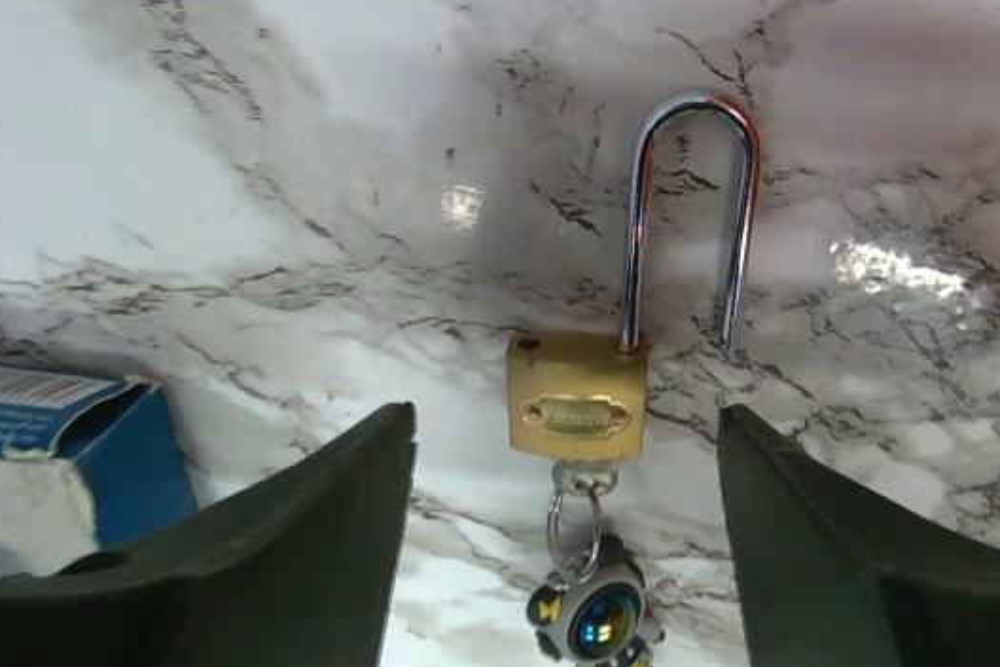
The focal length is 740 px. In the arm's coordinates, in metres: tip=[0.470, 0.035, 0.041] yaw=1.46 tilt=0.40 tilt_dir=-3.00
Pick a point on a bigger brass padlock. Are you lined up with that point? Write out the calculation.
Bigger brass padlock: at (578, 385)
Spot straight below the gripper: (571, 394)
Gap right in the image ≈ 0.002 m
Gap up in the image ≈ 0.002 m
Image right, in the arm's axes = (cos(yaw), sin(yaw)) = (cos(1.46), sin(1.46)) = (0.111, 0.994)
Image up, in the arm's axes = (-sin(yaw), cos(yaw)) = (-0.994, 0.111)
Move = gap right × image right + gap up × image up = 0.002 × (0.111, 0.994) + 0.002 × (-0.994, 0.111) = (-0.002, 0.002) m
New position = tip + move = (0.470, 0.035) + (-0.002, 0.002) = (0.468, 0.037) m
Distance to move = √((-0.002)² + 0.002²) = 0.003 m
Lined up (within 0.02 m)? 0.003 < 0.02, so yes
